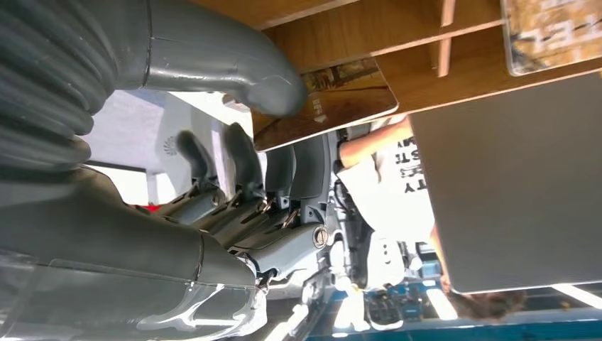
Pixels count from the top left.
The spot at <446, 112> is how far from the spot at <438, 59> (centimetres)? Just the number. 13.1
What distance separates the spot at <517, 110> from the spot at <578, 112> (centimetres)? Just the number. 3.9
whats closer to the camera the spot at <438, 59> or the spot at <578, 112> spot at <438, 59>
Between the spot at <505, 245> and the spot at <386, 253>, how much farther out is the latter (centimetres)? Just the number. 172.6
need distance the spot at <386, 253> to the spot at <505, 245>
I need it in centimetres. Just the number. 183.1
